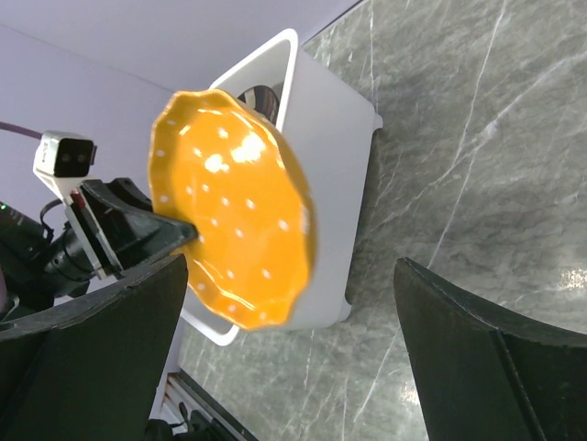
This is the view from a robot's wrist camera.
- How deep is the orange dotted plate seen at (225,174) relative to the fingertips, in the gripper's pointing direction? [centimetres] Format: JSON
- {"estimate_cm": 13}
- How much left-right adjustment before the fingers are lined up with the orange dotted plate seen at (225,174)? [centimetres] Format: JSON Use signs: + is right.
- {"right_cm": -6}
